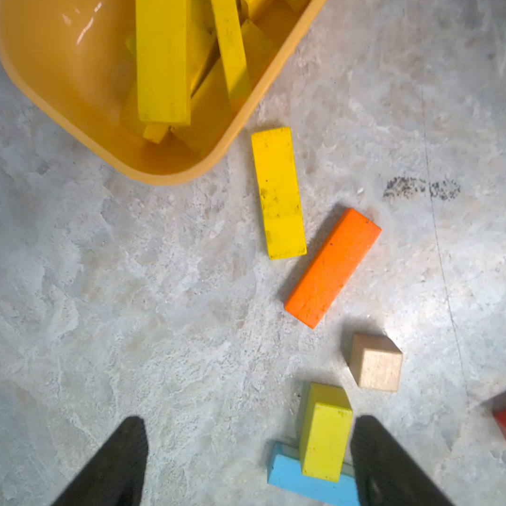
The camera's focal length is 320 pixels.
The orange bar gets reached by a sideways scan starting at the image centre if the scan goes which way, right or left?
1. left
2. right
2

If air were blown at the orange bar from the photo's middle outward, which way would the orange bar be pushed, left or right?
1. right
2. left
1

